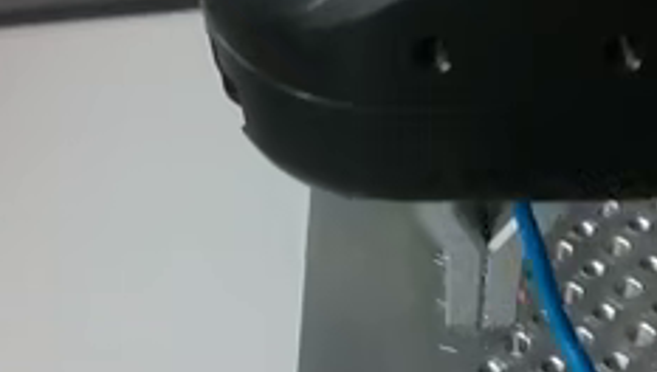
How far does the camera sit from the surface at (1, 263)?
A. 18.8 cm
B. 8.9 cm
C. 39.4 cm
C. 39.4 cm
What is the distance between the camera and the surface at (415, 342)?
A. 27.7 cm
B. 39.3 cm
A. 27.7 cm
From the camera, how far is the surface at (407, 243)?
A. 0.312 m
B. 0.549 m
A. 0.312 m
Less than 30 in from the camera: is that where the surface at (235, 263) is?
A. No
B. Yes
B. Yes
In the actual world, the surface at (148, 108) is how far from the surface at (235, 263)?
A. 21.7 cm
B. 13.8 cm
B. 13.8 cm
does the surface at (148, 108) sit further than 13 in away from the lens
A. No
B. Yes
B. Yes
